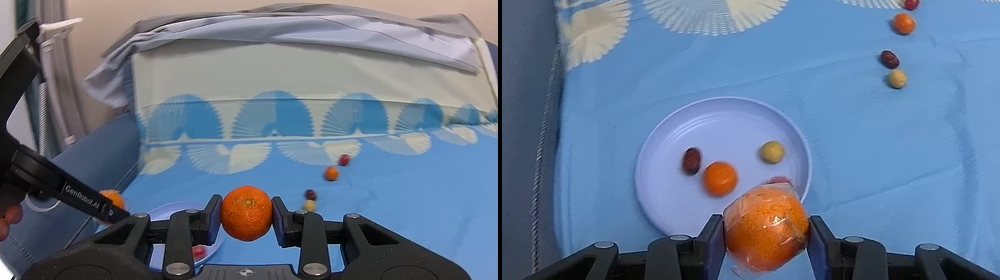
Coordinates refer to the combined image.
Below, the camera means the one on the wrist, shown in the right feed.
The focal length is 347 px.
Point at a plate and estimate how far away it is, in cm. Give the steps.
Location: (667, 150)
Edge pixels: (635, 189), (800, 133)
Span in the image = √((800 − 635)² + (189 − 133)²) = 174 px
Actual span ≈ 20.2 cm
Distance = focal length × actual span ÷ span in the image = 347 × 20.2 ÷ 174 = 40.3 cm
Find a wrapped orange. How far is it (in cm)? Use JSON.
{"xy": [766, 234], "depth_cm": 12.8}
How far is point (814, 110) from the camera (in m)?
0.458
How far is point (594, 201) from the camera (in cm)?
37.3
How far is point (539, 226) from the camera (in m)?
0.317
